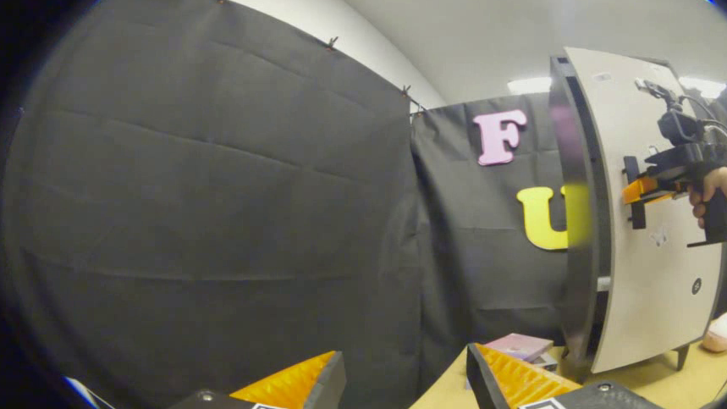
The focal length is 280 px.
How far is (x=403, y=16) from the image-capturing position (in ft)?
7.21

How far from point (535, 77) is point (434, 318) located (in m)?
3.47

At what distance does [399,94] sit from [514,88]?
7.834ft

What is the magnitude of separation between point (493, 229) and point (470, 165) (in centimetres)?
41.2

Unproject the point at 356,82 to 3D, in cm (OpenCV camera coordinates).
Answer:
(-5.2, -70.5, 125.4)

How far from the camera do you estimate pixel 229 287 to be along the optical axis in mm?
646

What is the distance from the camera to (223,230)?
0.67 m

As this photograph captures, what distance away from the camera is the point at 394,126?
1.46 metres

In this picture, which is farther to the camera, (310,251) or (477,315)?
(477,315)

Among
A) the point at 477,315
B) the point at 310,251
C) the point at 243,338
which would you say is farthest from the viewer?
the point at 477,315

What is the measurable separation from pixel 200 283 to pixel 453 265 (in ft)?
3.44

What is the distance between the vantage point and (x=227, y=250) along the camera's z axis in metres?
0.67

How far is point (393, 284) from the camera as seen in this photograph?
1163 millimetres

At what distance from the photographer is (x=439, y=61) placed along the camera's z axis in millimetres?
2835

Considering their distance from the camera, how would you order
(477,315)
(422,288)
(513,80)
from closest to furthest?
(477,315), (422,288), (513,80)

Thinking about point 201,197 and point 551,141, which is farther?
point 551,141

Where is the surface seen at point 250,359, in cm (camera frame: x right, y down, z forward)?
(-35.0, 50.4, 61.9)

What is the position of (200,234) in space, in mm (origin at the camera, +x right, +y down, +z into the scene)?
(-432, 87, 614)

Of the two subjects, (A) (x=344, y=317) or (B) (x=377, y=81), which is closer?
(A) (x=344, y=317)

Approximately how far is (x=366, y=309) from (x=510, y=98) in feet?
4.94

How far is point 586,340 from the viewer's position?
1.231 feet

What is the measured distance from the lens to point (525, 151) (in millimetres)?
1181

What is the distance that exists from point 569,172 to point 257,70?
3.552 ft
